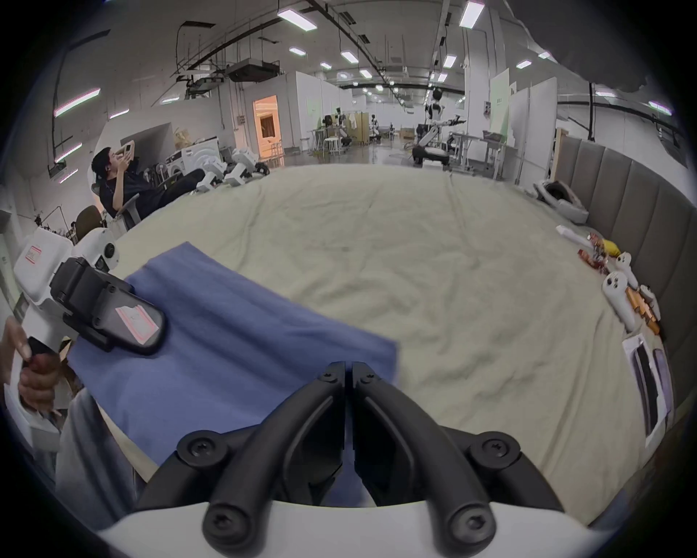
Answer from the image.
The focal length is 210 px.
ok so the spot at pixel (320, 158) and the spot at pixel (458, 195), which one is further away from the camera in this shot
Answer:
The spot at pixel (320, 158).
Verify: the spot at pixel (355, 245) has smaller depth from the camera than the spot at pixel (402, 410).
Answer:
Nope.
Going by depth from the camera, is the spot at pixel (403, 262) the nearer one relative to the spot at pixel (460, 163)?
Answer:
Yep.
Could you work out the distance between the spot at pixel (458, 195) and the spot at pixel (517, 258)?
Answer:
31.3cm.
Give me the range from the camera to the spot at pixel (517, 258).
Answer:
27.9cm.
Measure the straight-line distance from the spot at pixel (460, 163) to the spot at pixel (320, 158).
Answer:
322.4cm.
